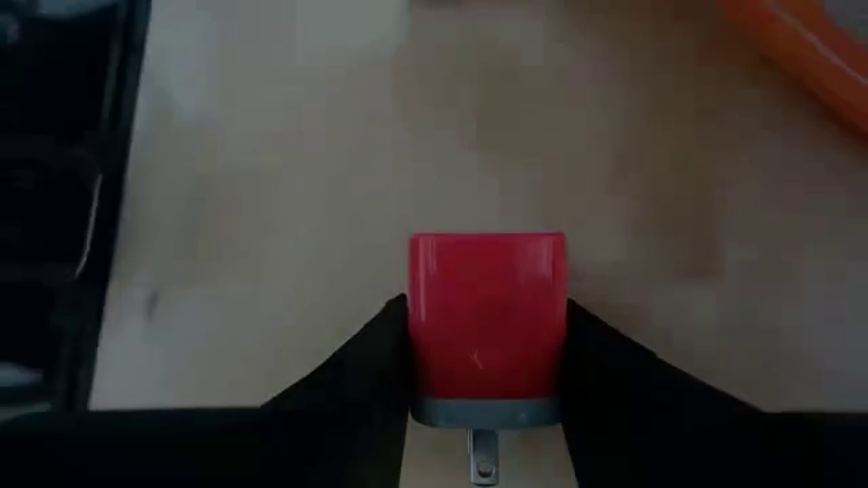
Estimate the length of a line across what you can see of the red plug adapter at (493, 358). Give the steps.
Actual span ≈ 2.9 cm
Edge pixels: (415, 358), (559, 358)
Span in pixels = 559 − 415 = 144 px
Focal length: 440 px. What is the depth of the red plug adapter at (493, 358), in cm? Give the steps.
Depth = focal length × actual span ÷ span in pixels = 440 × 2.9 ÷ 144 = 8.9 cm
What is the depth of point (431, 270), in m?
0.090
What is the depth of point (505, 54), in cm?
13.6
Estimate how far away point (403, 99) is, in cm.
14.5
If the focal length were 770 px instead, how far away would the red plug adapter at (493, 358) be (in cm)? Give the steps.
Depth = focal length × actual span ÷ span in pixels = 770 × 2.9 ÷ 144 = 15.5 cm
